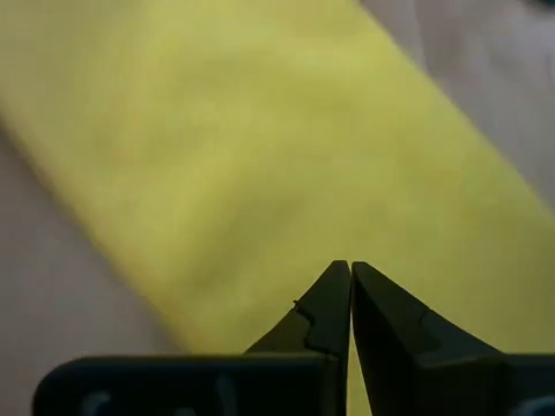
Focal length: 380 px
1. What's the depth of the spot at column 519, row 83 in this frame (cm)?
About 19.6cm.
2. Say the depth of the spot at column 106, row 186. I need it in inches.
About 4.9in.
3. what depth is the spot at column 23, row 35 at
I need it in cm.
About 13.7cm.
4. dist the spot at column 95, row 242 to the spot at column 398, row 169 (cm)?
About 11.2cm.
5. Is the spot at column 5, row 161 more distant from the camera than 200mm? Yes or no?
No.
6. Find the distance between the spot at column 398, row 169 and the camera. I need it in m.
About 0.149m.
